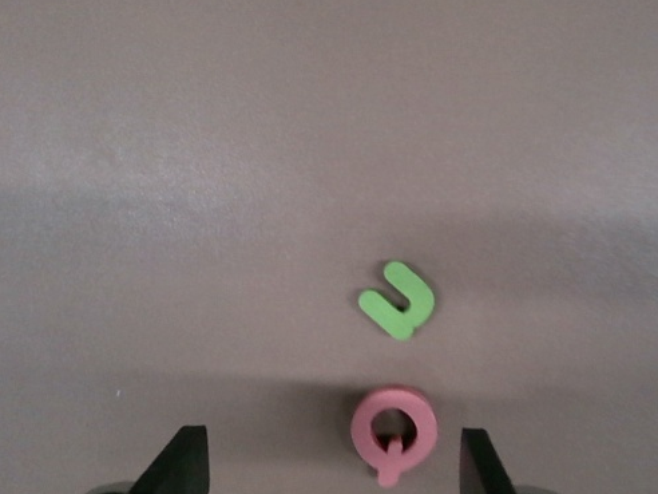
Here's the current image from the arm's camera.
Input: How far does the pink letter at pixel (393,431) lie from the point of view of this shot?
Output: approximately 20.1 cm
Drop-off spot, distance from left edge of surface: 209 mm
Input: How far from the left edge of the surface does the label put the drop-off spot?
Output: The label puts the drop-off spot 209 mm from the left edge.
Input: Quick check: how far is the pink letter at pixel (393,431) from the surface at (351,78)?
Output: approximately 13.8 cm
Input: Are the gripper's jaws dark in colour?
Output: Yes, they are.
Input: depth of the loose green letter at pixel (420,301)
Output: approximately 19.1 cm
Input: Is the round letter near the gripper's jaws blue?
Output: No, it's pink.
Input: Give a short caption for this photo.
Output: Two toy letters on a plain surface
